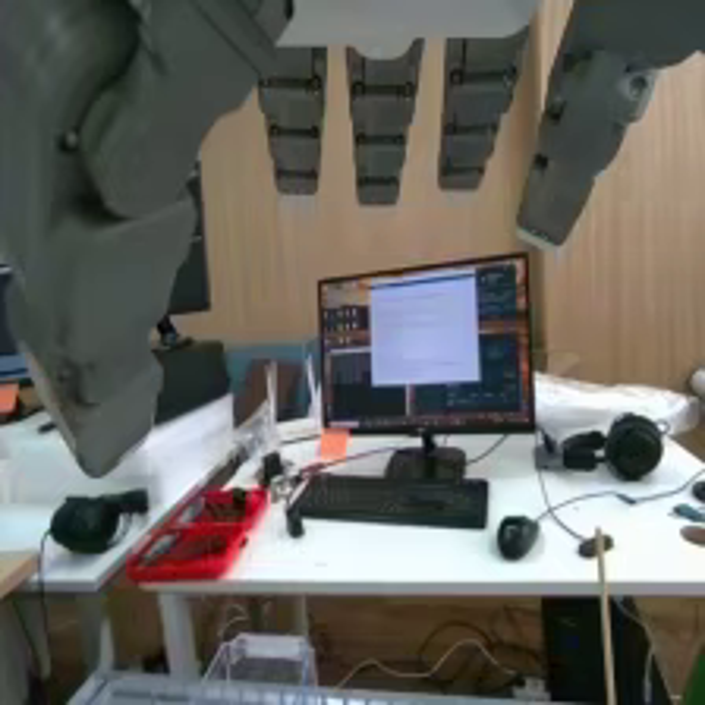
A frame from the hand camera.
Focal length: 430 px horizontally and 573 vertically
Q1. camera to the spot at (558, 643) distance pls
A1. The depth is 3.3ft.

Q2. What is the Euclidean distance between the spot at (593, 401) and the spot at (558, 643)?
A2. roughly 1.5ft

Q3. Could you check which is nearer to the camera, the spot at (593, 401) or the spot at (344, 612)?
A3. Looks like the spot at (593, 401).

Q4. Give an estimate of the distance between the spot at (341, 259) and the spot at (344, 612).
A4. Straight line: 5.3ft.

Q5. Of the spot at (335, 319) and the spot at (341, 259), which lies nearer to the camera?
A5. Going with the spot at (335, 319).

